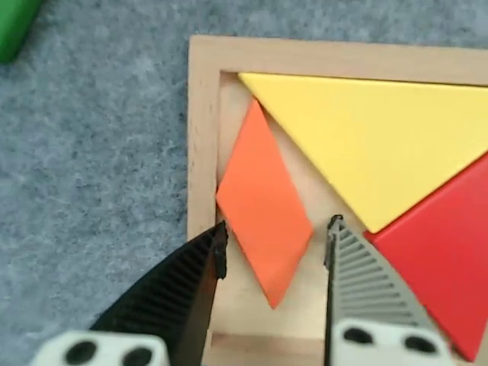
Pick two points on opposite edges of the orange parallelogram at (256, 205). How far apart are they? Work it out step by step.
Physical size ≈ 2.6 cm
Edge pixels: (225, 219), (295, 190)
Size in pixels = √((295 − 225)² + (219 − 190)²) = 76 px
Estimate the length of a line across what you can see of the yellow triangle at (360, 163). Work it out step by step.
Physical size ≈ 4.3 cm
Edge pixels: (357, 216), (365, 80)
Size in pixels = √((365 − 357)² + (216 − 80)²) = 136 px
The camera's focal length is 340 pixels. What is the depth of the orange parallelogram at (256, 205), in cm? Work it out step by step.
Depth = focal length × physical size / size in pixels = 340 × 2.6 / 76 = 11.6 cm
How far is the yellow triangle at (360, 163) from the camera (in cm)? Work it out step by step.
Depth = focal length × physical size / size in pixels = 340 × 4.3 / 136 = 10.8 cm
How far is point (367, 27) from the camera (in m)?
0.107
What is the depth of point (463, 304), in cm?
12.3
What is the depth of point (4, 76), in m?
0.112
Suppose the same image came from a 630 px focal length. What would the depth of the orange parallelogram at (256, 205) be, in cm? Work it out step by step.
Depth = focal length × physical size / size in pixels = 630 × 2.6 / 76 = 21.6 cm
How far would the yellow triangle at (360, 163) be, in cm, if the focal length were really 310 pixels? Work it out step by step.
Depth = focal length × physical size / size in pixels = 310 × 4.3 / 136 = 9.8 cm
